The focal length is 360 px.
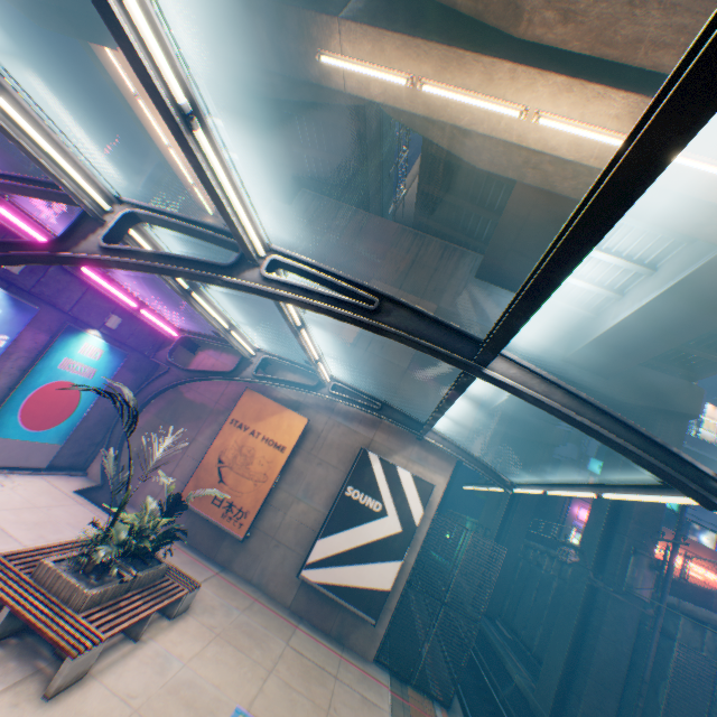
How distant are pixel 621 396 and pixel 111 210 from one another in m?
19.9

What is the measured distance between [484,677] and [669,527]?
2579 centimetres

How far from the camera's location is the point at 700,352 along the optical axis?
1466cm

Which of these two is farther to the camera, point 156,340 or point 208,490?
point 156,340

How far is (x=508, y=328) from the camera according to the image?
11.9 ft

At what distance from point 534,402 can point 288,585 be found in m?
10.9

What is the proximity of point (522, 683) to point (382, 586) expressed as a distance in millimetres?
12003

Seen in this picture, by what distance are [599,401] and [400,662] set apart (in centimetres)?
1424

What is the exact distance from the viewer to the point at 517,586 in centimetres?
2728

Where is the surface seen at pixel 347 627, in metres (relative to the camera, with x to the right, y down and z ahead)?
(-0.34, 8.49, 11.30)

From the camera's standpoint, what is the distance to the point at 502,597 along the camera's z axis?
2656 centimetres

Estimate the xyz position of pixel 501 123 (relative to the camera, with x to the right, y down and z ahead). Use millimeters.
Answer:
(3015, -4954, 7566)

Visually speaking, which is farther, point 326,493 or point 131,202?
point 326,493

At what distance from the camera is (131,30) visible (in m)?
2.73

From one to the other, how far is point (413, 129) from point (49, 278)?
10.6 metres

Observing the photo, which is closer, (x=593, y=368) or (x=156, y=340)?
(x=156, y=340)

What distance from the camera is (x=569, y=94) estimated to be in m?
6.55

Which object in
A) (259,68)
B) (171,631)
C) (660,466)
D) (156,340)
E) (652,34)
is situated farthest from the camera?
(156,340)

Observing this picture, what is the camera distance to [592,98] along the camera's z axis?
6430 millimetres

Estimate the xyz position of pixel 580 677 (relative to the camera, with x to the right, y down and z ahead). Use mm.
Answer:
(8713, 12489, 14047)

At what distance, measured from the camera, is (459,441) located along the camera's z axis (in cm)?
1291

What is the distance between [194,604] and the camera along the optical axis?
9.11 m

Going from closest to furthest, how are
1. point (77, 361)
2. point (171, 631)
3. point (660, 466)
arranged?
point (660, 466) < point (171, 631) < point (77, 361)
